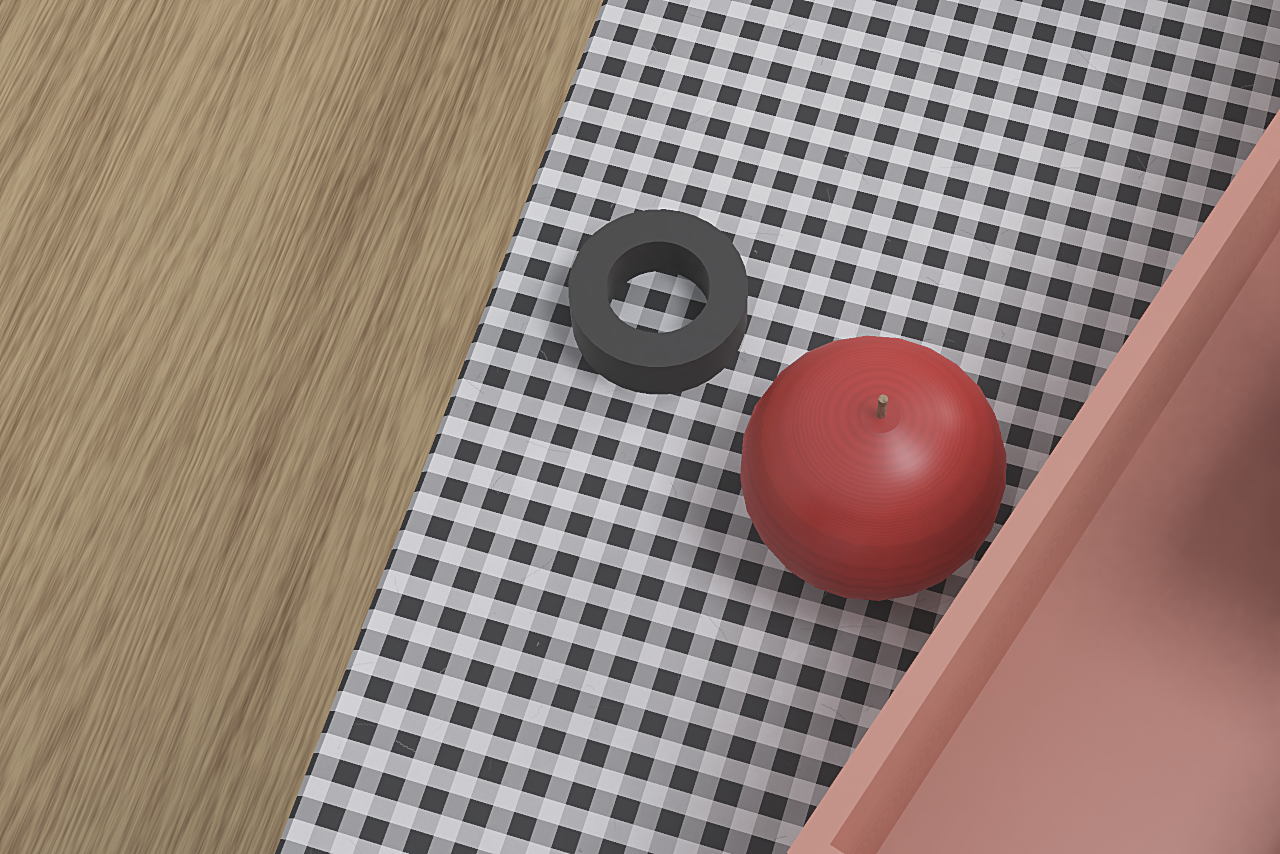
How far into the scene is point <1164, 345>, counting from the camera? ~60.6 cm
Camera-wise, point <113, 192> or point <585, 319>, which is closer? Point <585, 319>
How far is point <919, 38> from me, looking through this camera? ~77.5 cm
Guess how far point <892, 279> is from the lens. ~73.6 cm
